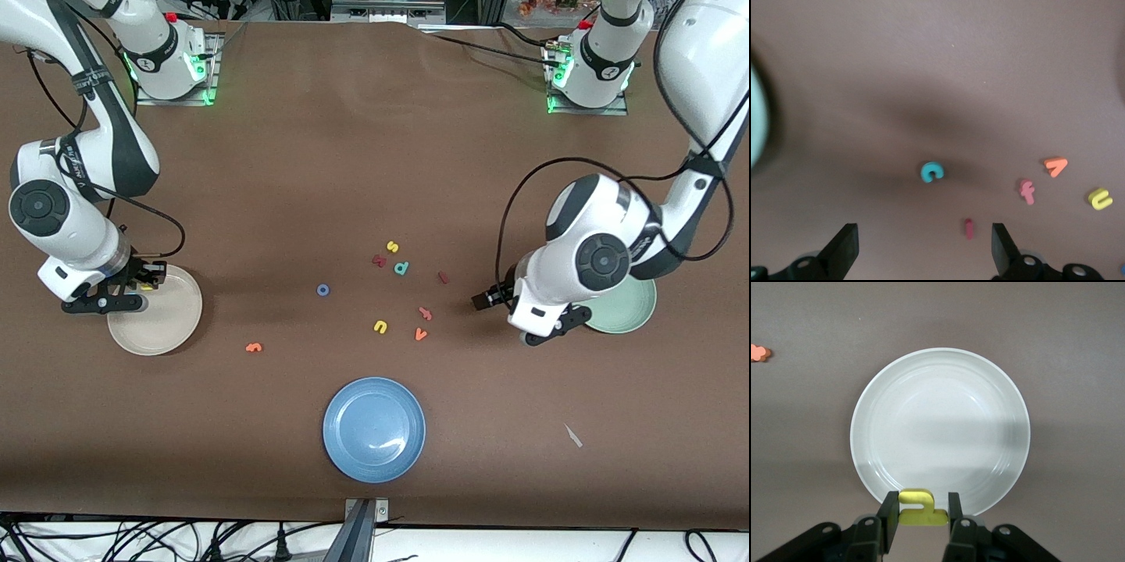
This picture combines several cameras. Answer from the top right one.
where's the green plate seen at (756, 117) from the tool tip, lateral vertical and depth
Answer in inches.

Left: 6.9 in / up: 3.2 in / forward: 2.8 in

